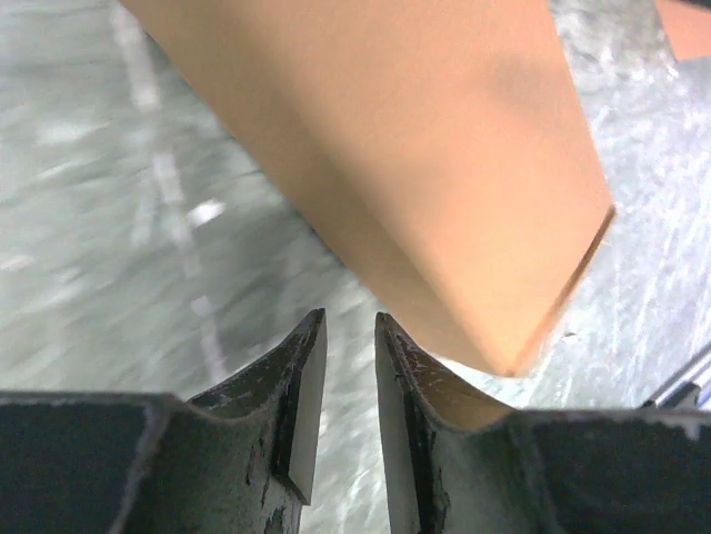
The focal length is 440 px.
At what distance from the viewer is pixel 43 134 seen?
0.115m

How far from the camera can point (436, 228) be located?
12.8cm

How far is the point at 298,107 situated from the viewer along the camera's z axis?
0.104 m

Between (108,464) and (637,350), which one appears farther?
(637,350)

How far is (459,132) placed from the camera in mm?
126

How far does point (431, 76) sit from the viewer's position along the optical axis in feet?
0.382

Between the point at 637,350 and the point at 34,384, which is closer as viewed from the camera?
the point at 34,384

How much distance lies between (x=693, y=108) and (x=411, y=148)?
13.10 inches

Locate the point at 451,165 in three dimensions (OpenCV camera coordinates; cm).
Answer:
(2.8, -3.0, 12.6)

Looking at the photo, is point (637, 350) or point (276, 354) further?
point (637, 350)

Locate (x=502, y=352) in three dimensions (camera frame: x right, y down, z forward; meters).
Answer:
(0.054, 0.030, 0.158)

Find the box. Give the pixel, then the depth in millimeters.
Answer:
(421,146), 119 millimeters

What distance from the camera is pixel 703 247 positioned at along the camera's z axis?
39.8 centimetres

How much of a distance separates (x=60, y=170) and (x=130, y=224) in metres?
0.023

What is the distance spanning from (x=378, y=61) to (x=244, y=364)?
11.2cm

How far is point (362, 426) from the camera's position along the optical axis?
0.663ft

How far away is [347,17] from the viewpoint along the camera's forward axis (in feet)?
0.326

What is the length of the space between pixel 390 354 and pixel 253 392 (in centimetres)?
4.2
